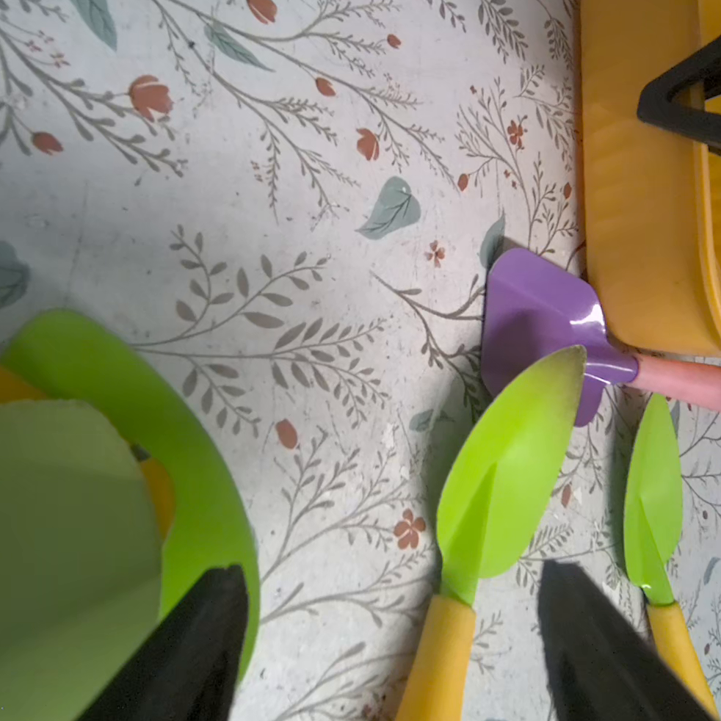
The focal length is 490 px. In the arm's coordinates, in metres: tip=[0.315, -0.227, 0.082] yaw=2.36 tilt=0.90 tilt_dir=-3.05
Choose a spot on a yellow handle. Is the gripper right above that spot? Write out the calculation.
Yellow handle: pixel (428, 716)
Where the gripper would land: (245, 527)
Gap right in the picture ≈ 0.058 m
Gap up in the picture ≈ -0.060 m
Picture right, in the arm's axes = (cos(yaw), sin(yaw)) = (cos(2.36), sin(2.36)) = (-0.710, 0.704)
Picture up, in the arm's axes = (-sin(yaw), cos(yaw)) = (-0.704, -0.710)
Move = gap right × picture right + gap up × picture up = 0.058 × (-0.710, 0.704) + (-0.060) × (-0.704, -0.710) = (0.001, 0.083) m
Target = tip + move = (0.315, -0.227) + (0.001, 0.083) = (0.316, -0.144) m
Distance to move = √(0.001² + 0.083²) = 0.083 m
Lined up (within 0.02 m)? 0.083 ≥ 0.02, so no
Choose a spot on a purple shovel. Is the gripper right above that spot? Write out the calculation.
Purple shovel: pixel (541, 305)
Where the gripper would land: (245, 527)
Gap right in the picture ≈ 0.140 m
Gap up in the picture ≈ 0.076 m
Picture right, in the arm's axes = (cos(yaw), sin(yaw)) = (cos(2.36), sin(2.36)) = (-0.710, 0.704)
Picture up, in the arm's axes = (-sin(yaw), cos(yaw)) = (-0.704, -0.710)
Move = gap right × picture right + gap up × picture up = 0.140 × (-0.710, 0.704) + 0.076 × (-0.704, -0.710) = (-0.153, 0.045) m
Target = tip + move = (0.315, -0.227) + (-0.153, 0.045) = (0.162, -0.182) m
Distance to move = √((-0.153)² + 0.045²) = 0.159 m
Lined up (within 0.02 m)? 0.159 ≥ 0.02, so no
